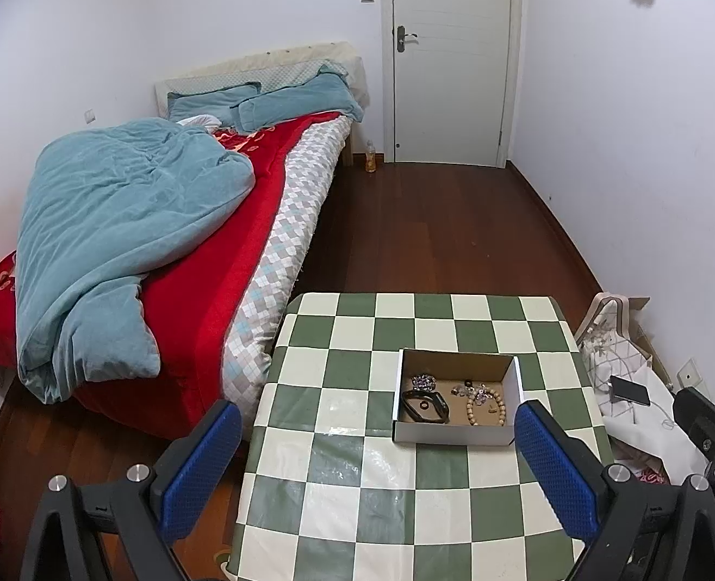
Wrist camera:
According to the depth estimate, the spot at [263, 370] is 567 millimeters from the camera.
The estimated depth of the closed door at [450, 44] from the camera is 1693 millimeters.
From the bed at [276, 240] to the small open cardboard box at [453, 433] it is 613 millimeters.
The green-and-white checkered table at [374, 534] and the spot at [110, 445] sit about 1033 millimeters from each other.
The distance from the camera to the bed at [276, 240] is 811 millimeters.
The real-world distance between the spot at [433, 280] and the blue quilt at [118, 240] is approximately 1143 millimeters.
